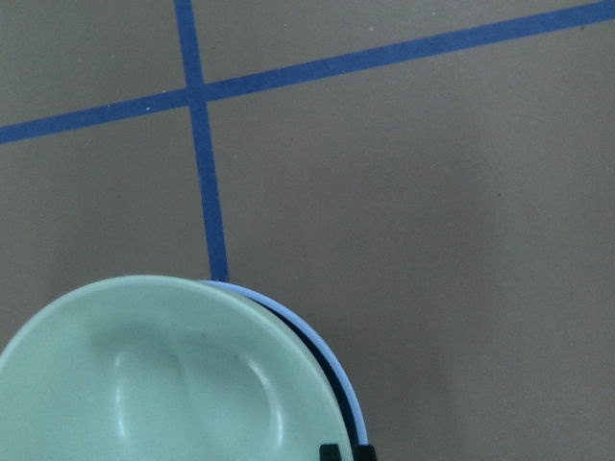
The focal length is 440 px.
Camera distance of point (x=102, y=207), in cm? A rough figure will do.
25
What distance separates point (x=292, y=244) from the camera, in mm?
232
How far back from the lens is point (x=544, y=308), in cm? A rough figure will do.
21
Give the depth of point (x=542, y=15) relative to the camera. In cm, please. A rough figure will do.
22
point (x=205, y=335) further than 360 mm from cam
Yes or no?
no
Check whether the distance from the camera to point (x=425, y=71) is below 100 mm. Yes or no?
no
